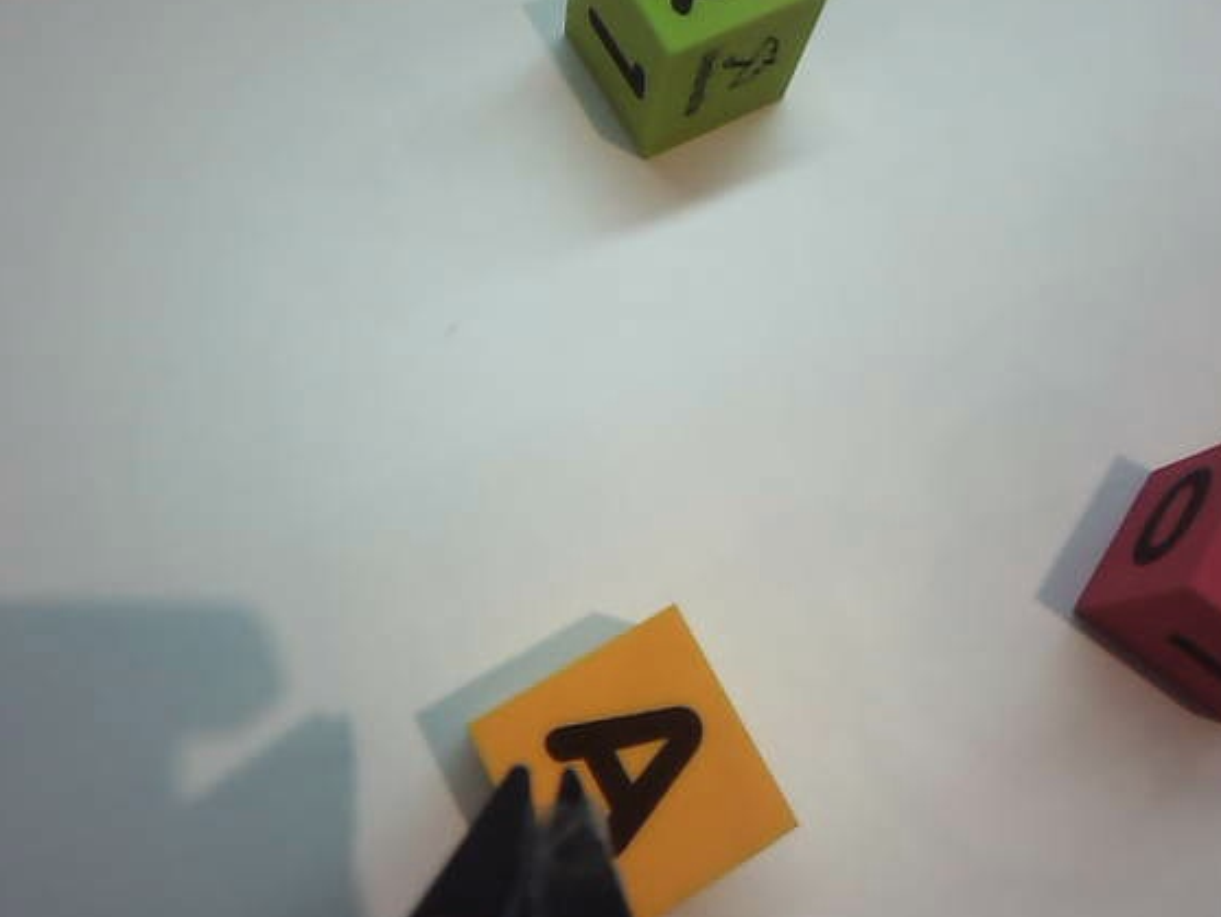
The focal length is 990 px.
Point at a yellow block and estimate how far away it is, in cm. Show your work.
Location: (635, 714)
Opposite edges: (569, 668), (698, 889)
Size in the image = √((698 − 569)² + (889 − 668)²) = 256 px
Physical size ≈ 4.9 cm
Distance from the camera = focal length × physical size ÷ size in the image = 990 × 4.9 ÷ 256 = 18.9 cm
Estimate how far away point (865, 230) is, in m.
0.301
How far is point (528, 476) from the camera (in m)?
0.266
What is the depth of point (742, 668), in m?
0.257
